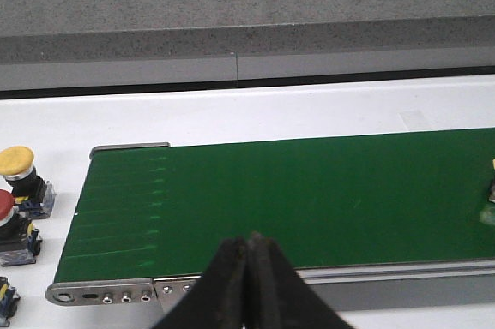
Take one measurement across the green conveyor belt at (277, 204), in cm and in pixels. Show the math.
True size ≈ 35.7 cm
Edges: (74, 216), (487, 193)
Size in pixels = √((487 − 74)² + (216 − 193)²) = 414 px
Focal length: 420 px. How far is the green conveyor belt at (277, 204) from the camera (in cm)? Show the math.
Distance from the camera = focal length × true size ÷ size in pixels = 420 × 35.7 ÷ 414 = 36.2 cm
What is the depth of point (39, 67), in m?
0.579
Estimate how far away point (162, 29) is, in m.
0.542
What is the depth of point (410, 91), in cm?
59.4
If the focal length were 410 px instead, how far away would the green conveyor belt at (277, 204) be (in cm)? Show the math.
Distance from the camera = focal length × true size ÷ size in pixels = 410 × 35.7 ÷ 414 = 35.4 cm
